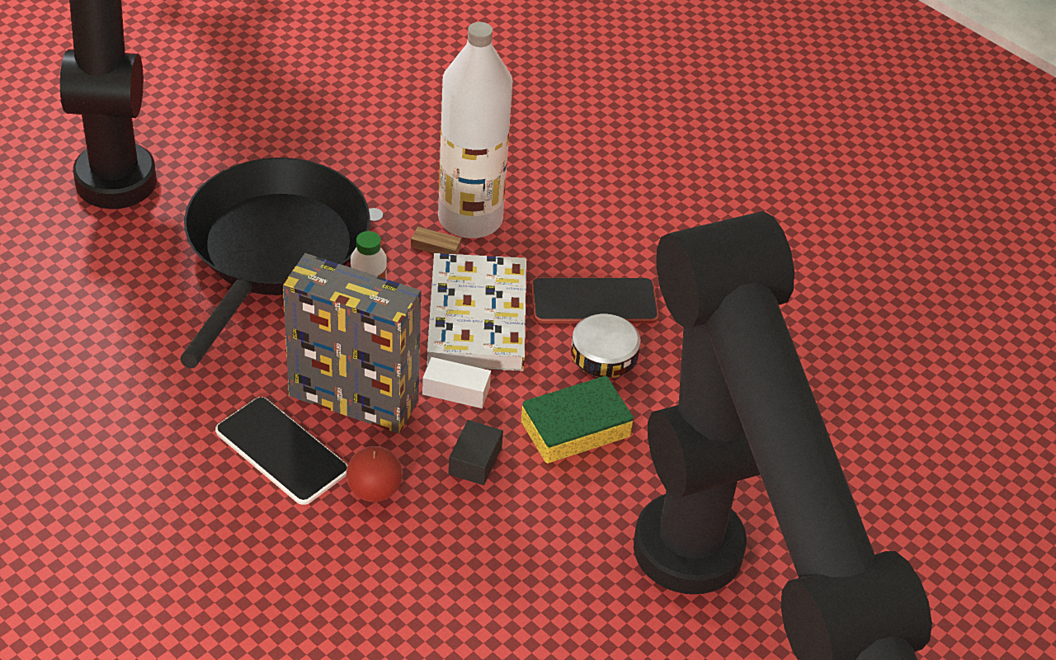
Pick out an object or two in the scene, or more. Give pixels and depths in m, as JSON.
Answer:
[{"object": "phone", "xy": [593, 299], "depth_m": 2.305}, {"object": "bottle", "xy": [474, 138], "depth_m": 2.256}]

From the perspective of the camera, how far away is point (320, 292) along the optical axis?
6.644ft

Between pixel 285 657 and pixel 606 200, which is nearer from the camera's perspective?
pixel 285 657

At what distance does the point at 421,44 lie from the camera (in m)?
2.665

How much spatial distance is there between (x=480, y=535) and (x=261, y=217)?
593mm

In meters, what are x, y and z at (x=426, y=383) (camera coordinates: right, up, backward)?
(-0.123, -0.065, -2.169)

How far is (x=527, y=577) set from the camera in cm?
200.8

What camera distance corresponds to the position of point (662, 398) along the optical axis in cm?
220.5

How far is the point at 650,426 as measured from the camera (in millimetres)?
1917

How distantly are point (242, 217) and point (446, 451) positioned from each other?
1.573 ft

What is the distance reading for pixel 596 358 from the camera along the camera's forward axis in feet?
7.216

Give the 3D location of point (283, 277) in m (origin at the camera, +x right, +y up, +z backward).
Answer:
(-0.316, 0.068, -2.304)

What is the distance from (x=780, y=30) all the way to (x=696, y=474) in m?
1.096

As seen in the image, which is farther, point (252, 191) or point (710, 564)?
point (252, 191)

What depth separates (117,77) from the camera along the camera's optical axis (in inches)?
88.51

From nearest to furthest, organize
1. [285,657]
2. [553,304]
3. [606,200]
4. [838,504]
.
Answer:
[838,504] < [285,657] < [553,304] < [606,200]

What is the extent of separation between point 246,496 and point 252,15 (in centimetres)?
91.8

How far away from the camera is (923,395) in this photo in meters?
2.236
